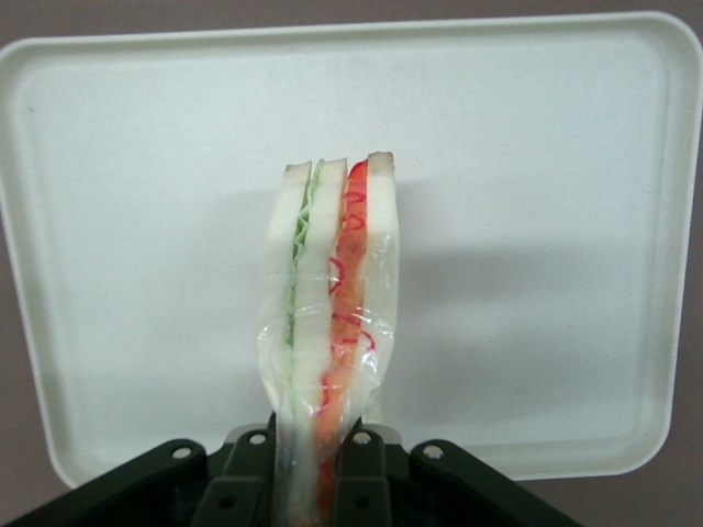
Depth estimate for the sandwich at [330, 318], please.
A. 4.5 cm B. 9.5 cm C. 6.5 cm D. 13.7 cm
D
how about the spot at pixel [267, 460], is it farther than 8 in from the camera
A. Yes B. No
B
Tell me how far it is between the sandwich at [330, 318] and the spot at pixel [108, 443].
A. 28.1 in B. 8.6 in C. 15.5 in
B
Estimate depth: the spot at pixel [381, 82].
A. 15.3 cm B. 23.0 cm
B
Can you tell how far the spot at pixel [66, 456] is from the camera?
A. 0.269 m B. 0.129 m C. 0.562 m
A
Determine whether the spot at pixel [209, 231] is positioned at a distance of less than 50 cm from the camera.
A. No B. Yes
B
